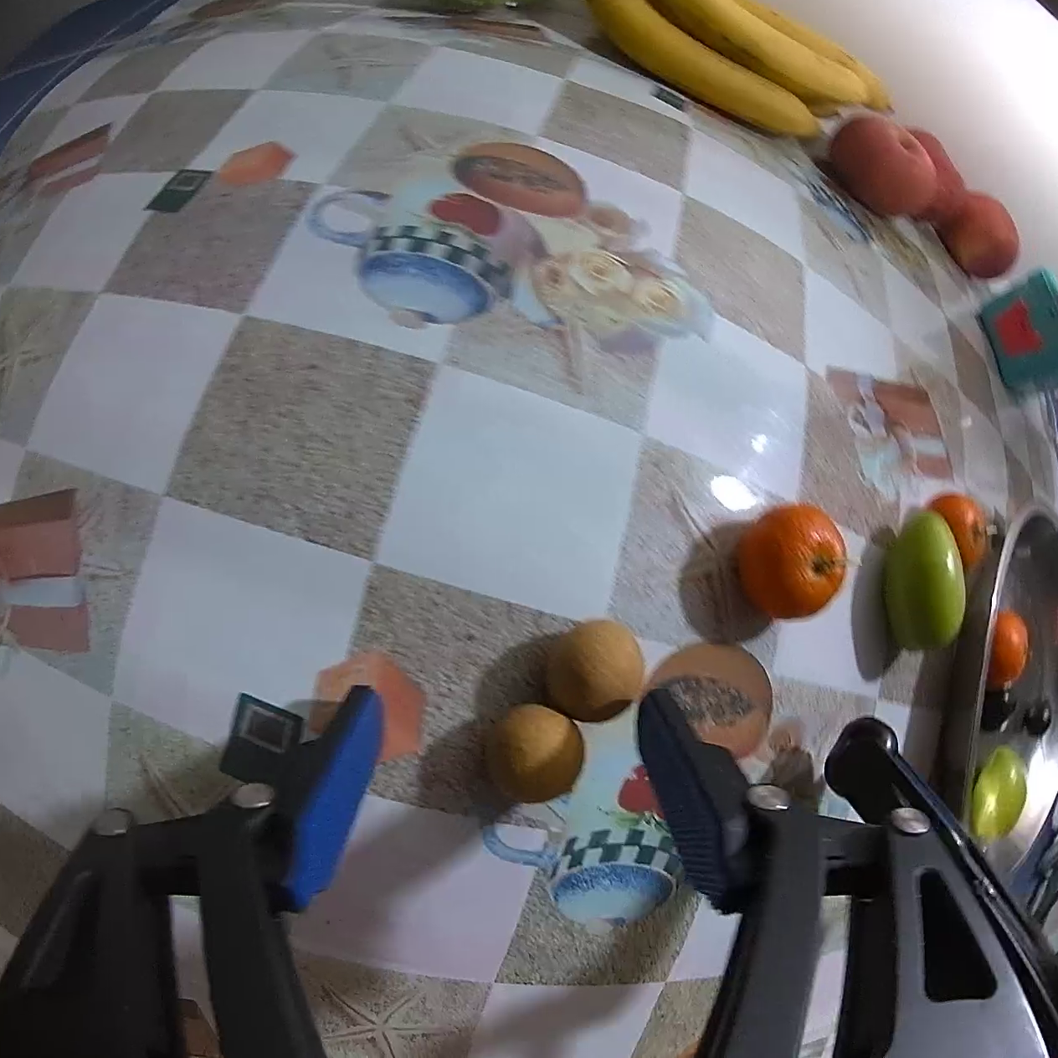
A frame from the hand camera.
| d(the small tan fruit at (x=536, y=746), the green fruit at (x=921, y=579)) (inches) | 6 |
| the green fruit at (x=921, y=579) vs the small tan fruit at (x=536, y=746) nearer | small tan fruit |
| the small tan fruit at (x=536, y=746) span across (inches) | 1 |
